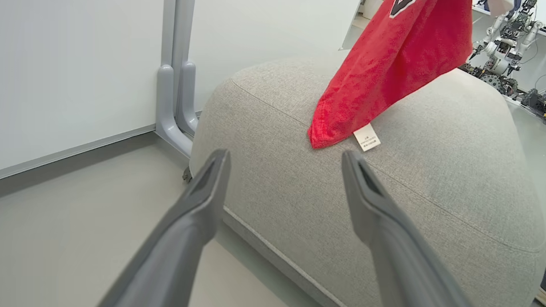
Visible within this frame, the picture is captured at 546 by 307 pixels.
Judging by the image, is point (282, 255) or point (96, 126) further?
point (96, 126)

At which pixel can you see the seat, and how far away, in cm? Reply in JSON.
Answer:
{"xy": [285, 159], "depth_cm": 41.8}

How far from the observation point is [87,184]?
0.63 meters

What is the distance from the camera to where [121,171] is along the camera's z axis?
695 mm

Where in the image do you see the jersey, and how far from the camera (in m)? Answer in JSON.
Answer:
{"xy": [403, 50], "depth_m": 0.342}

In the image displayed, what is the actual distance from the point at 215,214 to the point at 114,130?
27.13 inches

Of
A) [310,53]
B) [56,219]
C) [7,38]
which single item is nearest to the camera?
[7,38]

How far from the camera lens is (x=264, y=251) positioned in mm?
505

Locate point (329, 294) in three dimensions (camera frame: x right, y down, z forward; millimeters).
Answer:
(91, 226, 431)

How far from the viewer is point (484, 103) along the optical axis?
0.66 meters

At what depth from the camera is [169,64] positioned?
2.299ft

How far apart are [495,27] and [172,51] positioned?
10.858 ft

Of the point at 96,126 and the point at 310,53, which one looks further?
the point at 310,53

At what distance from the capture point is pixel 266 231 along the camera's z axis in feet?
1.56

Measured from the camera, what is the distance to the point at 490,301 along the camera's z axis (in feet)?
1.00

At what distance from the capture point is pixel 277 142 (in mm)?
425

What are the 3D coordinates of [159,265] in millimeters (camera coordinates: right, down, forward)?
(-28, 28, 68)

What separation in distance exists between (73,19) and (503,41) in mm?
3527

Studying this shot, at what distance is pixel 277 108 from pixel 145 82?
1.327 ft
